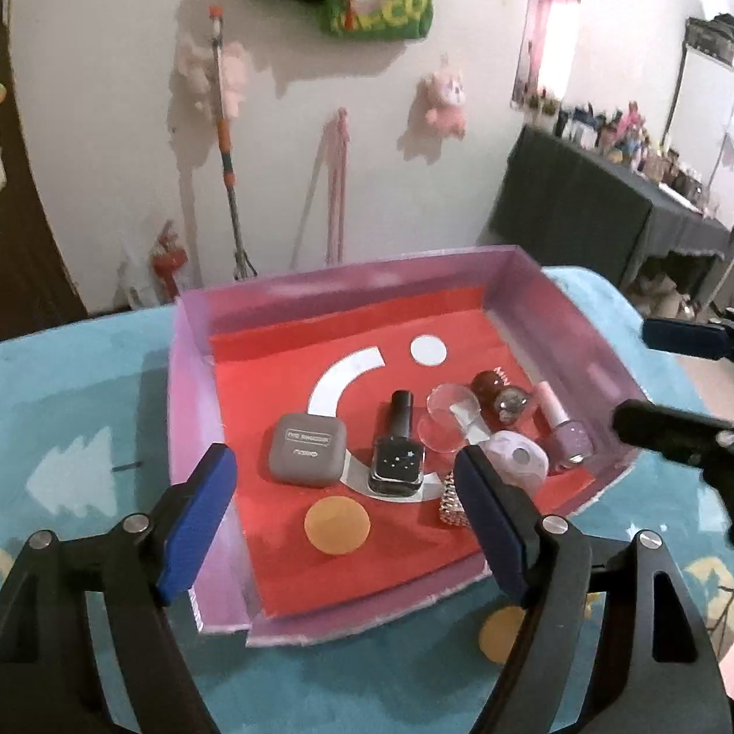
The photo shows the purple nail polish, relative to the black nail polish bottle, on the right.
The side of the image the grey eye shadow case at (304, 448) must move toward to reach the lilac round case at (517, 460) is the right.
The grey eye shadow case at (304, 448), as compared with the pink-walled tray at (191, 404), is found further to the right in the image.
